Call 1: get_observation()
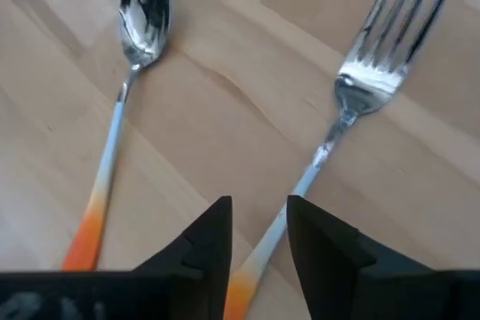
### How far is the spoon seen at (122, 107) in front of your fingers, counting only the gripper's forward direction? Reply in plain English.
0.050 meters forward.

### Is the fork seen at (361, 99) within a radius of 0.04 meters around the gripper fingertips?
No

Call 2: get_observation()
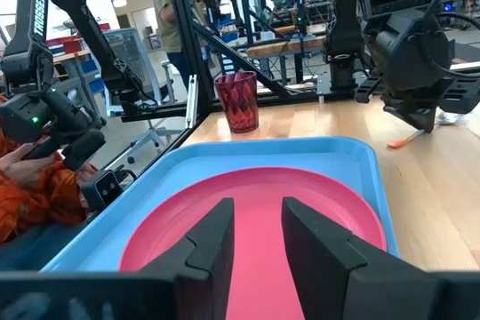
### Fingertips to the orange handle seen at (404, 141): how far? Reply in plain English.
The gap is 0.424 meters.

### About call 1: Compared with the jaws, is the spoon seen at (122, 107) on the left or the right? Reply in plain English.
Left, that's it.

